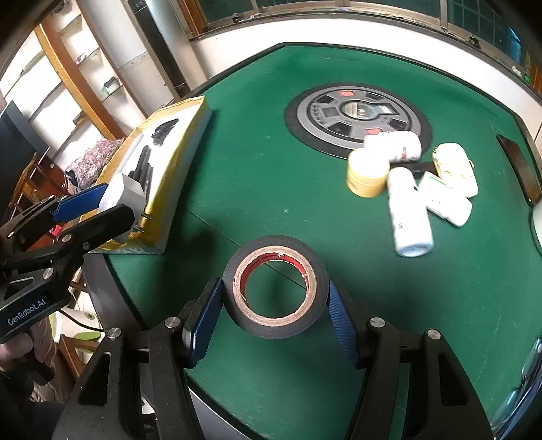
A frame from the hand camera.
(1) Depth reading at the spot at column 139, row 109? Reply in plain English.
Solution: Its depth is about 130.2 cm.
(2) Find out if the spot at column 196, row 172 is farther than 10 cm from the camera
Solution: yes
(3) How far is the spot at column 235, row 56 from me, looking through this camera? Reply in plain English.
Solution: The depth is 125.1 cm.
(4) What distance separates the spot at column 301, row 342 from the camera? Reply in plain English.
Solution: Estimated at 14.4 cm.
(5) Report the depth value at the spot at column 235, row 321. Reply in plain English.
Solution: It's 10.5 cm away.
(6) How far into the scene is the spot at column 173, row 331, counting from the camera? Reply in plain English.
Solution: Depth: 6.9 cm.
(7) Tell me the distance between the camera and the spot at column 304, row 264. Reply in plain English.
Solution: Estimated at 11.6 cm.
